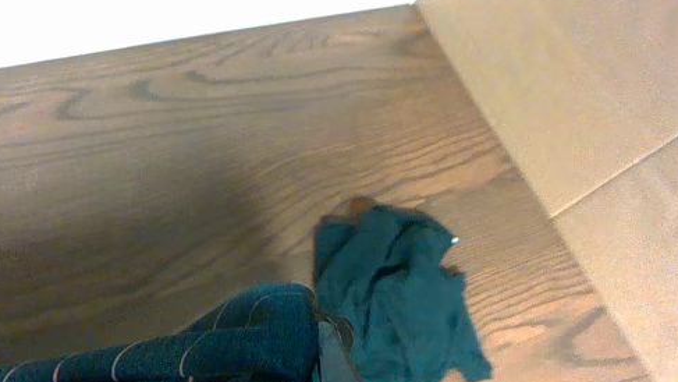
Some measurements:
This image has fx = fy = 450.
**More than 70 cm between the camera and the spot located at (x=610, y=127)? Reply YES or NO.**
NO

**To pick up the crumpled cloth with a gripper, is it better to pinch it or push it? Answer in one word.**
Pinch

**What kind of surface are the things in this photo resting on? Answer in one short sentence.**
They are resting on a brown surface with a wood-grain pattern.

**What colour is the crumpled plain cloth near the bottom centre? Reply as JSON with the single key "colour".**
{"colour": "teal"}

**Which sits in front relative to the camera, point (x=444, y=23) or point (x=336, y=166)?**
Of point (x=336, y=166) and point (x=444, y=23), the one nearer the lens is point (x=336, y=166).

**Depth reading at point (x=337, y=310)? No need to be exact.**
From where the picture was taken, point (x=337, y=310) is about 45 cm away.

**Please tell me the depth of point (x=208, y=25) as seen from the camera. No need to be exact.**
The z-distance from the camera to point (x=208, y=25) is 62 cm.

